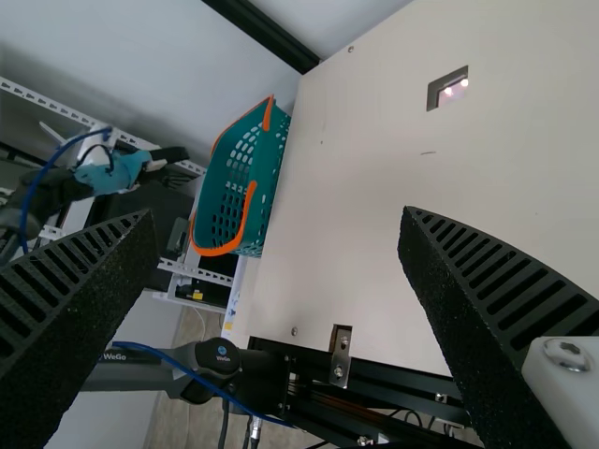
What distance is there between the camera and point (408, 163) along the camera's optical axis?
0.53 metres

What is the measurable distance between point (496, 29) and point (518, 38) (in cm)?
4.2

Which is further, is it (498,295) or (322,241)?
(322,241)

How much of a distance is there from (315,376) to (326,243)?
20.8 centimetres

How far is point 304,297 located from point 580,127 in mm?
431

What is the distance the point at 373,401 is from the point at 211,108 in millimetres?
1013

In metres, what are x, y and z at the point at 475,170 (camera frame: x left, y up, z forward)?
(-0.212, 0.065, 0.441)

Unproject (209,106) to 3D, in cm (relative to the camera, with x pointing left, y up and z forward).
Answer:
(29.3, 37.9, 117.8)

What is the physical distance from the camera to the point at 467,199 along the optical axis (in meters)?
0.44

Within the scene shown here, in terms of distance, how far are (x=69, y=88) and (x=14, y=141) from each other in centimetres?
34.5

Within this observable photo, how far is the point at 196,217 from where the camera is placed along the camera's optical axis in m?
0.95

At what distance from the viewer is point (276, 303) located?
2.199 feet

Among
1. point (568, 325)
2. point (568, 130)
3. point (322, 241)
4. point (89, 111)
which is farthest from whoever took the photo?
point (89, 111)

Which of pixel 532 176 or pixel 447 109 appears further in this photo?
pixel 447 109

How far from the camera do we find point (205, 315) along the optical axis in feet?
8.22

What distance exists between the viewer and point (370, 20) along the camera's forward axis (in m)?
0.74

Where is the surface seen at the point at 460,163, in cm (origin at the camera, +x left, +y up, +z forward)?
(-20.2, 7.7, 46.0)

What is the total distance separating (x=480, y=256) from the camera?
8.6cm

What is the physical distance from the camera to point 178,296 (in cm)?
173.3

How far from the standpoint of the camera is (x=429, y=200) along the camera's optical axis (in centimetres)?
47.9

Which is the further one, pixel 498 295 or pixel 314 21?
pixel 314 21

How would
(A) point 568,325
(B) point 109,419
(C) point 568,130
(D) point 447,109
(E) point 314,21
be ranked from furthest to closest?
(B) point 109,419, (E) point 314,21, (D) point 447,109, (C) point 568,130, (A) point 568,325

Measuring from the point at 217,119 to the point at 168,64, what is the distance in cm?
26.0
